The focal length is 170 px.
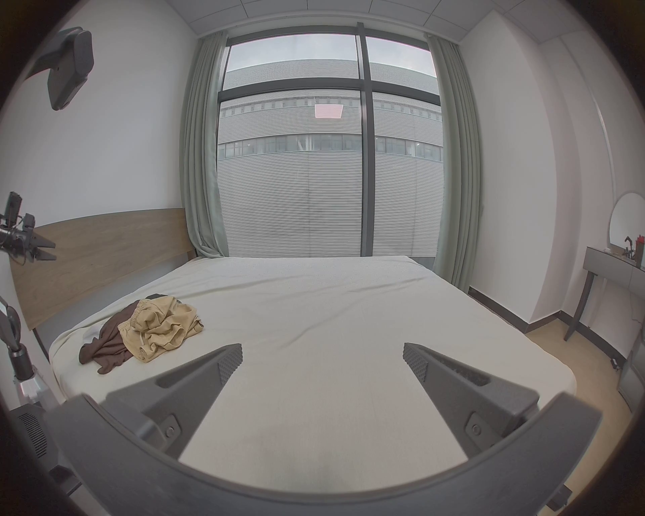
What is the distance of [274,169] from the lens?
1409 mm

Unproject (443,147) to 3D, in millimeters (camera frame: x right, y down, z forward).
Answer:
(1095, -999, 1213)

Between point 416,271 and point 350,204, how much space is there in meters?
0.825

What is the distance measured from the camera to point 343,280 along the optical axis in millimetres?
980

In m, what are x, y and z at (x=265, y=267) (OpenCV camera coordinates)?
(-0.405, 0.066, 1.203)

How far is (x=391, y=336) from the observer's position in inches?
20.26

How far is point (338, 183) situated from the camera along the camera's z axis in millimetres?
1480

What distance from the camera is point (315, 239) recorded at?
1592mm

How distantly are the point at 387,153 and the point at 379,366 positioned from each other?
156.1 centimetres

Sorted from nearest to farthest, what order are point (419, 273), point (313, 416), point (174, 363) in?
point (313, 416) → point (174, 363) → point (419, 273)

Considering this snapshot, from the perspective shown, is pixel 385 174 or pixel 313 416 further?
pixel 385 174

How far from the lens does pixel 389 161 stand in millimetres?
1335

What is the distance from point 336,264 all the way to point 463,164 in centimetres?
148.1

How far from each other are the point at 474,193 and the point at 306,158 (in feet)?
5.139

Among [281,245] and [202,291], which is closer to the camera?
[202,291]

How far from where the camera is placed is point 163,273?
3.359 ft

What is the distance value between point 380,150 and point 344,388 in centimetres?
163.1

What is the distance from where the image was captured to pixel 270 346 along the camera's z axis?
483 mm

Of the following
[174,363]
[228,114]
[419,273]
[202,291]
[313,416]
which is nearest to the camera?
[313,416]

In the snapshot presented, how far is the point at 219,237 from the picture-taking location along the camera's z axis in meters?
1.423

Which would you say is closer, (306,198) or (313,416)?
(313,416)

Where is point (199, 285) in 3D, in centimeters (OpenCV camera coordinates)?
(-69.9, 15.6, 85.9)

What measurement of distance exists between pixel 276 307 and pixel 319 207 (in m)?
1.075
